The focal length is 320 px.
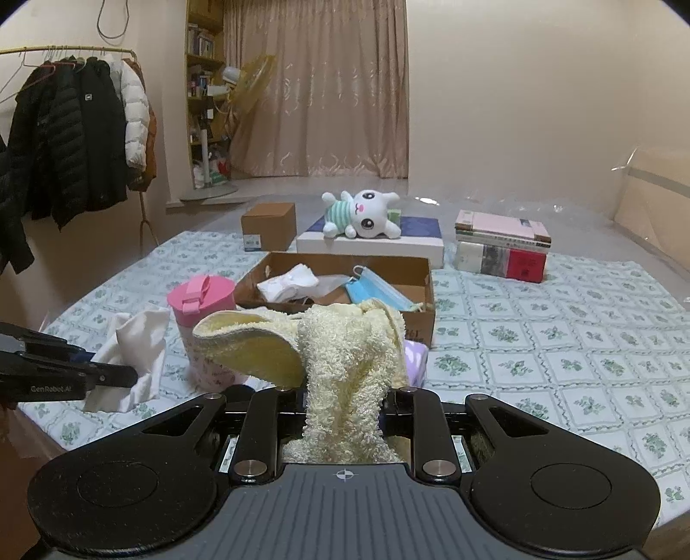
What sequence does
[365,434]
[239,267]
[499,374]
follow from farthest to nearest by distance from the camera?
[239,267], [499,374], [365,434]

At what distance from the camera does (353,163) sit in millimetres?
2239

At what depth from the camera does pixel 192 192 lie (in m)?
1.875

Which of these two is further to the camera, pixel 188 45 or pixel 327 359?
pixel 188 45

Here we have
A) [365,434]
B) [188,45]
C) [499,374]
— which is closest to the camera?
[365,434]

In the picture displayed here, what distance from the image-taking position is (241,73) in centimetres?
158.7

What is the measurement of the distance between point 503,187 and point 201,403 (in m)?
1.689

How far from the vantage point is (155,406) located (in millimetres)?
371

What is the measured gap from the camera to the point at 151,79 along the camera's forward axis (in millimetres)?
1341

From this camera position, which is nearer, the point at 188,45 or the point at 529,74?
the point at 529,74

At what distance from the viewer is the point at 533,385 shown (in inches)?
15.31

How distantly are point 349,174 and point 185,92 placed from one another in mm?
1361

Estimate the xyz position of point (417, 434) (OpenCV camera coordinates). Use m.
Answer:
(0.017, 0.032, 0.069)

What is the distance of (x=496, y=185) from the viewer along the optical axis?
142.2 centimetres

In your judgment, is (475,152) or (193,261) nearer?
(193,261)

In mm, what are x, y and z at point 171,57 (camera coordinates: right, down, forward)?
(-1118, -1566, 1420)

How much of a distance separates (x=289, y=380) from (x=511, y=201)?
5.426 feet

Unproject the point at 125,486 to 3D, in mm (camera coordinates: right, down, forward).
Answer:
(-42, 36, 44)

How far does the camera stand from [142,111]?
1027 mm

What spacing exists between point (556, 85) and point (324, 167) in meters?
1.706

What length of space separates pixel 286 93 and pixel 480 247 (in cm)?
210.9

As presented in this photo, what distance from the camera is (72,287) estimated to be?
47.57 inches

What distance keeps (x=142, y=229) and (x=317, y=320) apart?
2018 millimetres
